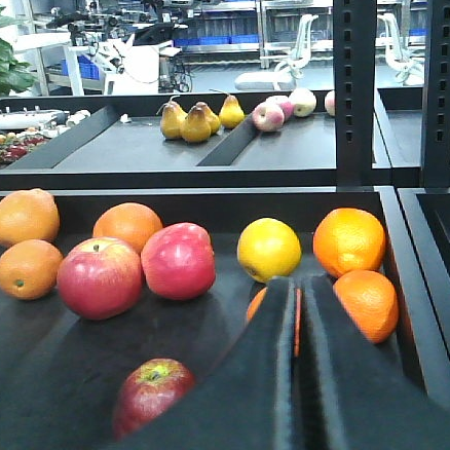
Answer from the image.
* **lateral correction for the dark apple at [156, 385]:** left
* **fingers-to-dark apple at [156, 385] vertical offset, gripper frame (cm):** down by 21.3
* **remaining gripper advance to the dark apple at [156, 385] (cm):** 21.3
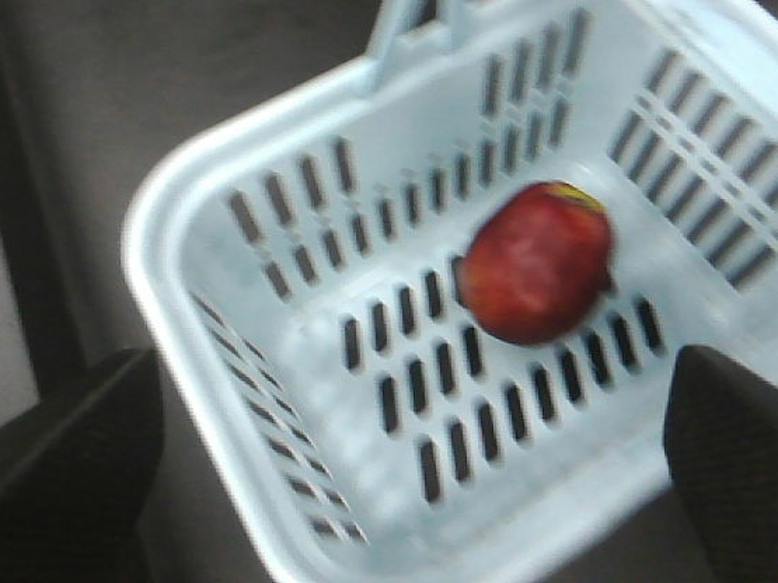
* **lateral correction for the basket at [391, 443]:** left
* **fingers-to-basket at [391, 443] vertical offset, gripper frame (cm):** down by 16.6
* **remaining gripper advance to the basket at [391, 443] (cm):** 19.6
